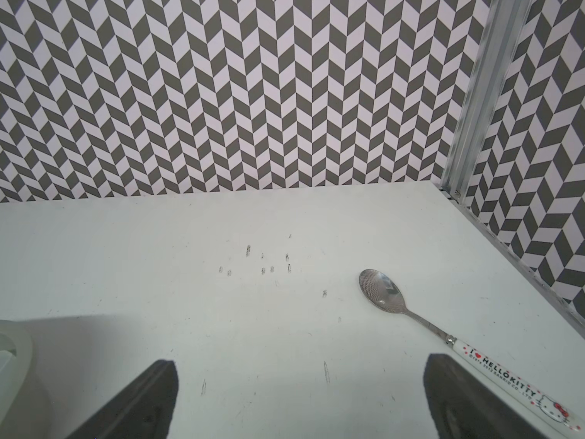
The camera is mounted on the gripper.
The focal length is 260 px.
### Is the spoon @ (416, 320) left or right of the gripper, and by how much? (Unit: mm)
Right: 127 mm

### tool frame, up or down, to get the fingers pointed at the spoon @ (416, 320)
Down

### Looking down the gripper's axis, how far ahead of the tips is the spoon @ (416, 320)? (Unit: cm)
About 11.4 cm

